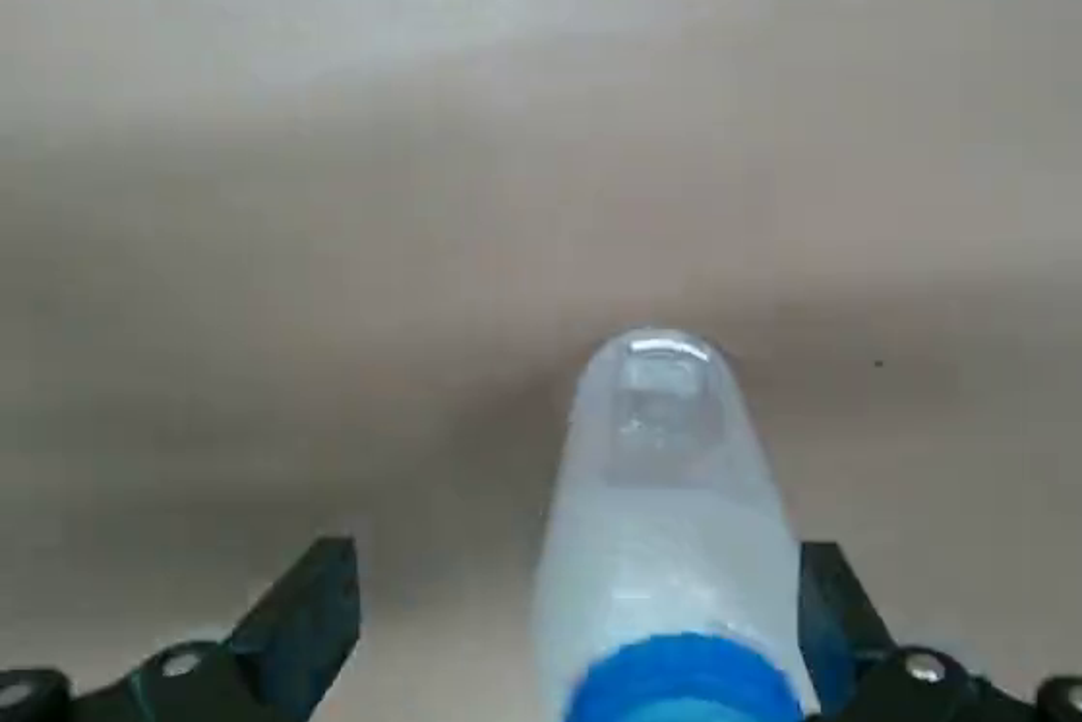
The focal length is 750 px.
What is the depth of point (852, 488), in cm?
42.2
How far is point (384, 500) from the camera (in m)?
0.457
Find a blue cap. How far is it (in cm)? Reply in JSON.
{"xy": [682, 695], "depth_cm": 18.9}
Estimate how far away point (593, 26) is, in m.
0.371
